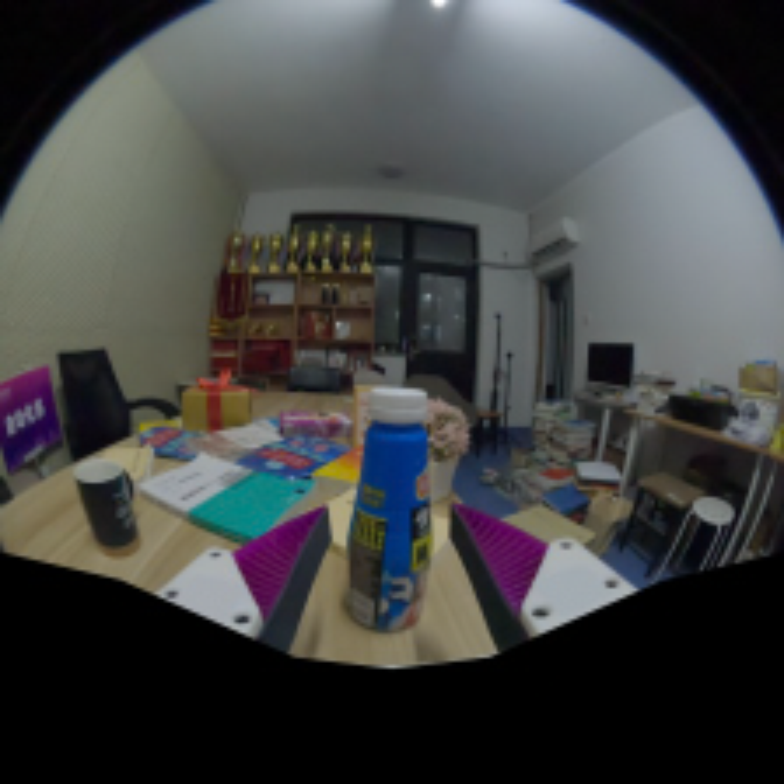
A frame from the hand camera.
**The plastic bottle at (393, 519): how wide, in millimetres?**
49 mm

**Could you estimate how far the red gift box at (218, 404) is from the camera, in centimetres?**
The red gift box at (218, 404) sits about 71 cm away.

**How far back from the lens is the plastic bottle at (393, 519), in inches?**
Looks like 7 in.

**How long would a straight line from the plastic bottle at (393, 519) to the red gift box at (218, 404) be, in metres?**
Best guess: 0.70 m.

